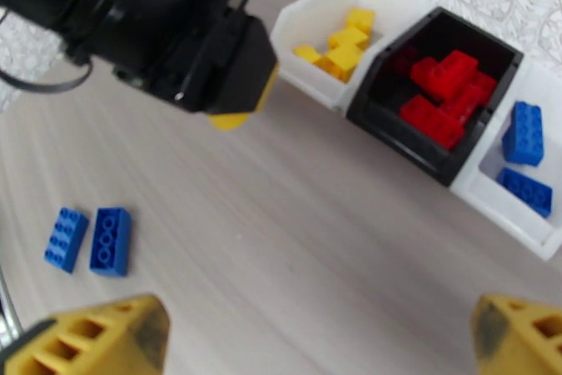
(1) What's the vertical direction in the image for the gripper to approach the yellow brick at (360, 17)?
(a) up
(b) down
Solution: a
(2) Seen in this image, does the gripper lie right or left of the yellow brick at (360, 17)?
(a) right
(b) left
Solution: b
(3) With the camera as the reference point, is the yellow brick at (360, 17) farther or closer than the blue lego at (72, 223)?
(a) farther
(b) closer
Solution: a
